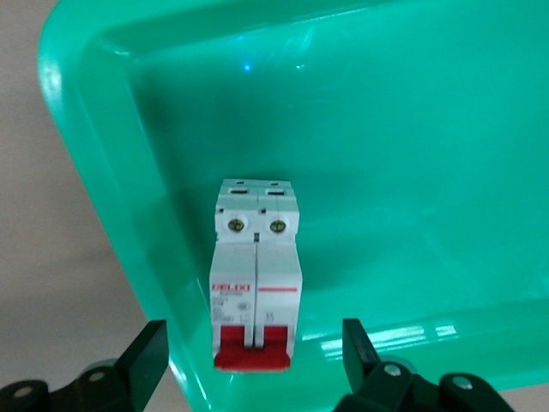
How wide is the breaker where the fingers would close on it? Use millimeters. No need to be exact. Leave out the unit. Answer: 37
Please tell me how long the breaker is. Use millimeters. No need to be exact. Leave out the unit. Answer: 91
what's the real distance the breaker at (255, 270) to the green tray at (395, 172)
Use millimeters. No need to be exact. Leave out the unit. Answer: 99
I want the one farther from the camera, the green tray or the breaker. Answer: green tray
